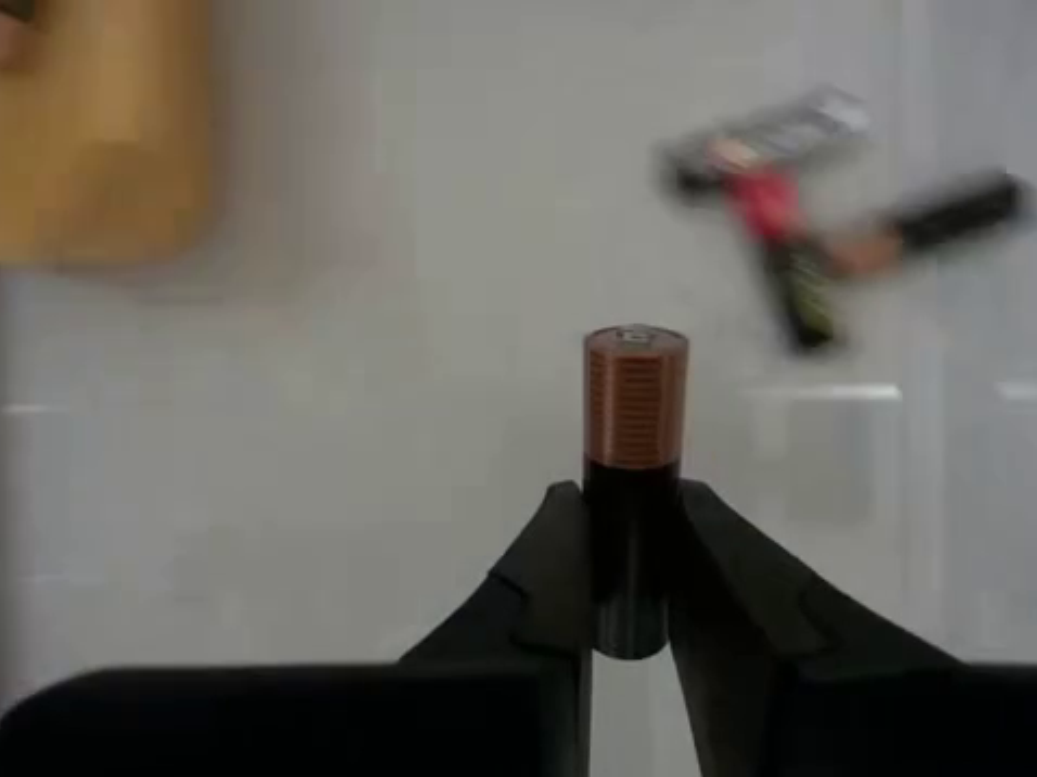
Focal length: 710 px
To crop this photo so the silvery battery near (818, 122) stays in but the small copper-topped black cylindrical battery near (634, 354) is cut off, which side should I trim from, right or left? left
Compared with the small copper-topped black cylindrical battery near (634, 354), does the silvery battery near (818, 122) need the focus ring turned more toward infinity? yes
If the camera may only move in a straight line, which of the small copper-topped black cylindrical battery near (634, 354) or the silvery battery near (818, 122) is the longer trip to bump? the silvery battery
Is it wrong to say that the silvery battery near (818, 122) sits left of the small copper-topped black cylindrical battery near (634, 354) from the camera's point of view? yes
